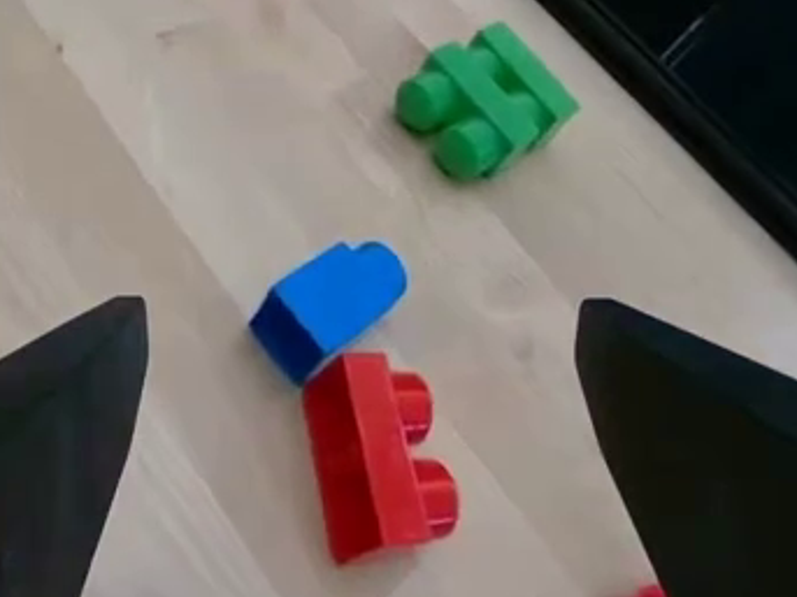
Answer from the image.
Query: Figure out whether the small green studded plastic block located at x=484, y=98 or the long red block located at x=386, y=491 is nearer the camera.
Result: The long red block
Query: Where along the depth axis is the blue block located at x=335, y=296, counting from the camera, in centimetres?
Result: 27 centimetres
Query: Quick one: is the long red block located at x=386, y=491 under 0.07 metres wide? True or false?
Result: True
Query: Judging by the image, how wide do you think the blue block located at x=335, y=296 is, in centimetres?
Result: 3 centimetres
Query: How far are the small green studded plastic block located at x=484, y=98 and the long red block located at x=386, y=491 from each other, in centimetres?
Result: 20 centimetres
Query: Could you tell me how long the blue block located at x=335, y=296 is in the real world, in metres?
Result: 0.06 metres
